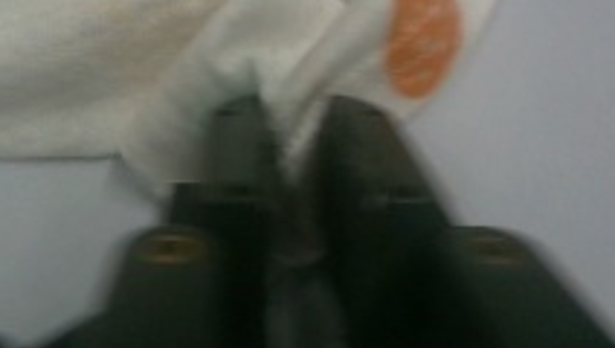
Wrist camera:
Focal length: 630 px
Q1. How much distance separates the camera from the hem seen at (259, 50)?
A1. ~4.0 in

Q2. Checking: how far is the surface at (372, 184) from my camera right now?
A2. ~3.1 in

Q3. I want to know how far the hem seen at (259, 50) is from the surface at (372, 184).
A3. ~1.3 in

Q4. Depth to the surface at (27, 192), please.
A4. ~4.2 in

